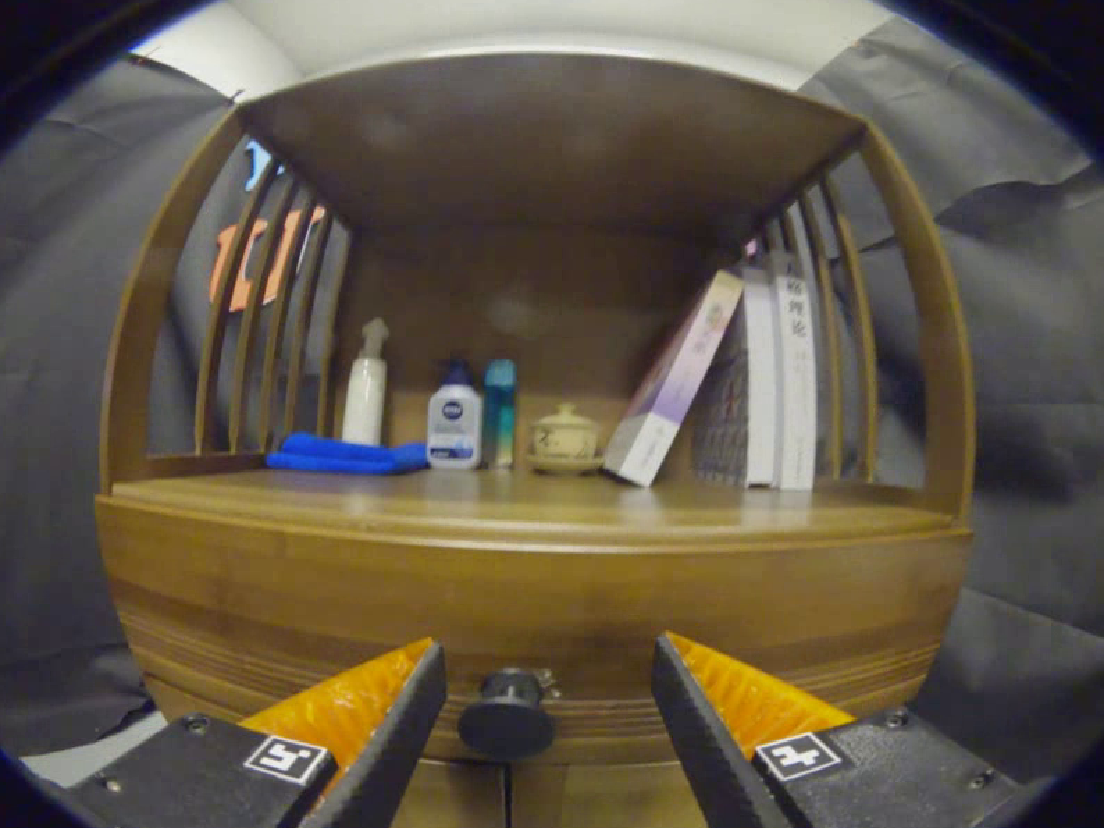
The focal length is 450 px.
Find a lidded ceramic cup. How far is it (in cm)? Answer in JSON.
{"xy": [563, 436], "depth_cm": 45.1}
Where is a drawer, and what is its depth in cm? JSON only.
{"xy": [540, 614], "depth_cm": 17.9}
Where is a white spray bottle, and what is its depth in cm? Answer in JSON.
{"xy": [364, 386], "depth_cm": 47.7}
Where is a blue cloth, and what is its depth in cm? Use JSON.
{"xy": [345, 452], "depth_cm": 38.7}
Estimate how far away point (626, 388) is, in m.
0.528
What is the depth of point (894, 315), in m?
0.640
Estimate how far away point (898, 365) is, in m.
0.668
